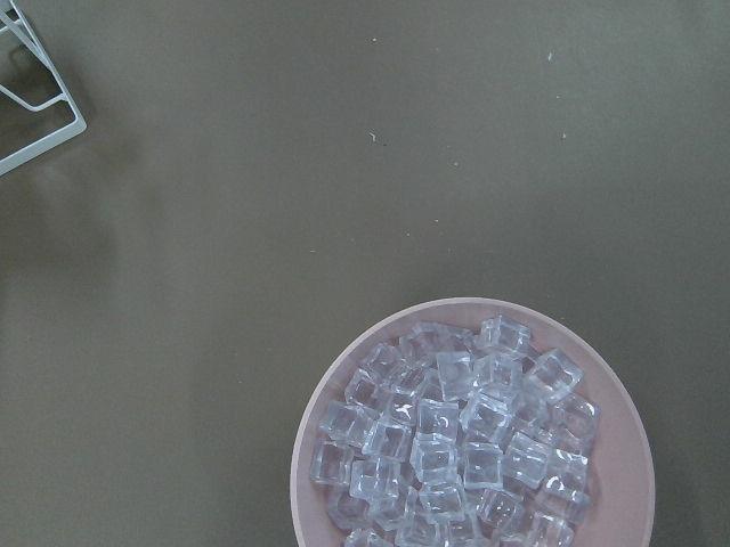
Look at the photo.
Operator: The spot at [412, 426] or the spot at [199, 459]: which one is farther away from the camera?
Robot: spot at [199, 459]
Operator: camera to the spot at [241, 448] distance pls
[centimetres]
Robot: 37.8
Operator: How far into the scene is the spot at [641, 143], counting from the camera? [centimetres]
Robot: 43.3
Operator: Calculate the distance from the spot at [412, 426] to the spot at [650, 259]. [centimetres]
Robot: 23.9
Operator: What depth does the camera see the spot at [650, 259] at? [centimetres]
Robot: 41.5
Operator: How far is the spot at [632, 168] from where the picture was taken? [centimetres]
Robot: 42.9
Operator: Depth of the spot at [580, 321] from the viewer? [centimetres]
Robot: 40.5
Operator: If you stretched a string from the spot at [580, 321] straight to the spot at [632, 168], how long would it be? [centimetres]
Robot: 13.6
